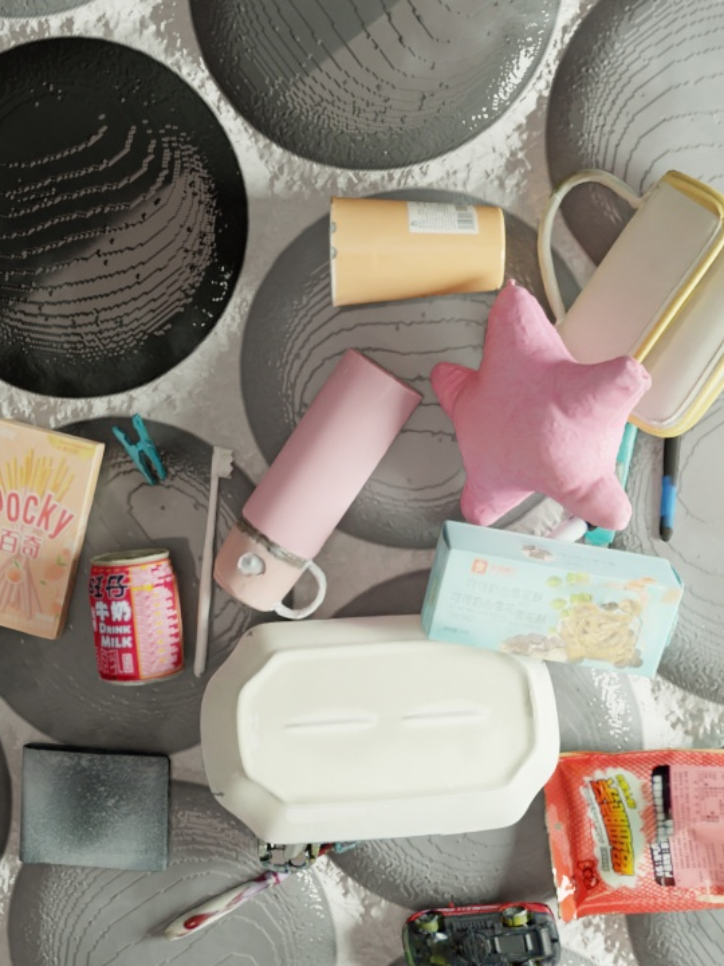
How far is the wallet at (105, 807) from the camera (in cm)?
97.5
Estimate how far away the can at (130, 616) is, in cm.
93.0
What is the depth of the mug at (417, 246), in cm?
88.1
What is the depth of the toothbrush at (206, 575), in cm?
94.7
